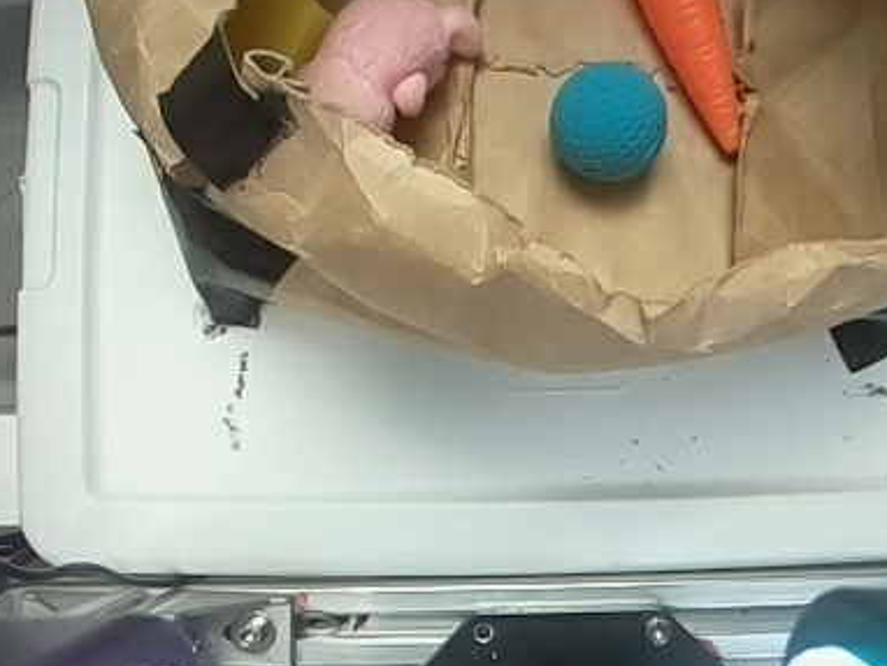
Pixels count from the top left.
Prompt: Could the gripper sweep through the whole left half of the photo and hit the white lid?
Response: No

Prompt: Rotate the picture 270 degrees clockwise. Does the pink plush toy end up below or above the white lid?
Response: Below

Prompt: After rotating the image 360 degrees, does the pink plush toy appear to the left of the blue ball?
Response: Yes

